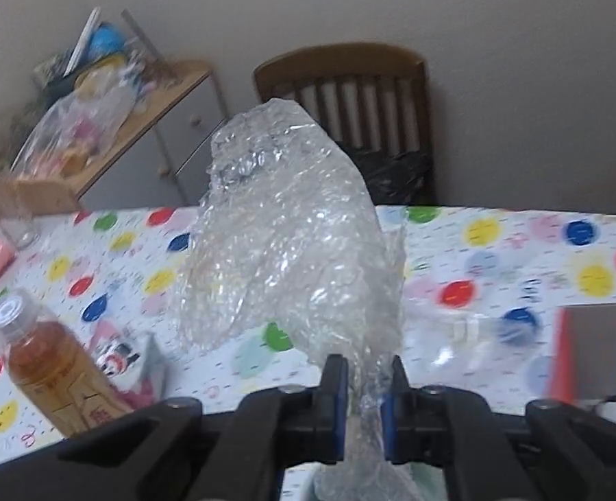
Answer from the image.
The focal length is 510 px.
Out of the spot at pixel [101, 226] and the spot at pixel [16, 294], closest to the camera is the spot at pixel [16, 294].
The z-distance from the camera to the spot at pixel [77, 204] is 0.852m.
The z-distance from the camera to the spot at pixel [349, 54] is 1.117m.
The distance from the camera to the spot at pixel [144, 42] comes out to 1.203m.
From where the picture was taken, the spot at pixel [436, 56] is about 1.103m away.
